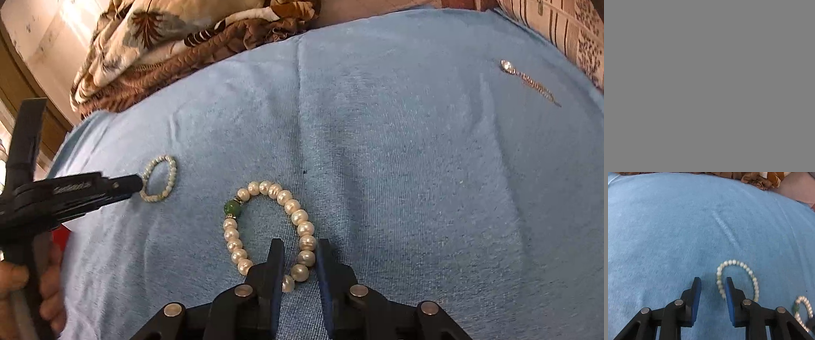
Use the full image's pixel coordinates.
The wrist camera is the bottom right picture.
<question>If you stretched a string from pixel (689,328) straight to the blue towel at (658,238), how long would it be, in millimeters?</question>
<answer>Around 117 millimeters.</answer>
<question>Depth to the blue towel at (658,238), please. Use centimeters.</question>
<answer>The blue towel at (658,238) sits about 13.9 centimeters away.</answer>
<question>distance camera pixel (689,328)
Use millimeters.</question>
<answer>Close to 102 millimeters.</answer>
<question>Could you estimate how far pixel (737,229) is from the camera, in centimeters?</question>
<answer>Close to 17.2 centimeters.</answer>
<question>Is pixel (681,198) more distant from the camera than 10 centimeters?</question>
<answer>yes</answer>
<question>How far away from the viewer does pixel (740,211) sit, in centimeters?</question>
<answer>Its depth is about 19.4 centimeters.</answer>
